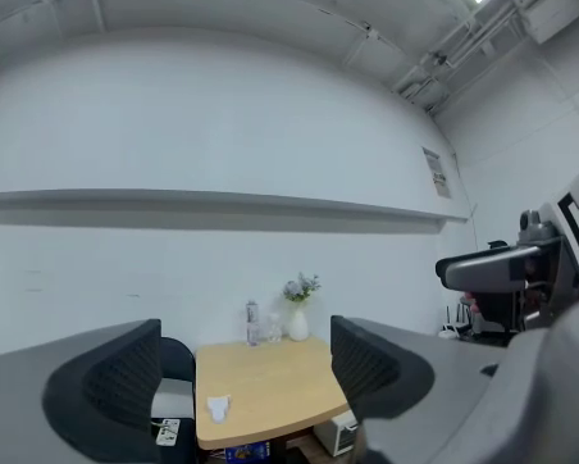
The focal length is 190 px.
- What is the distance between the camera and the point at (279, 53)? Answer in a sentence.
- From the look of it, the point at (279, 53) is 1316 mm from the camera.
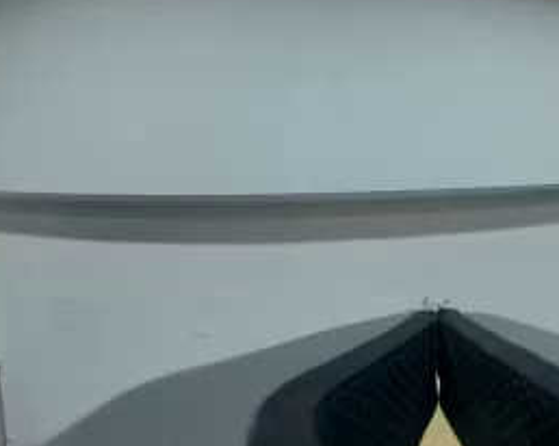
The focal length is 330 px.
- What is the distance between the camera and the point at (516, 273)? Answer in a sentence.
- From the look of it, the point at (516, 273) is 1125 mm from the camera.
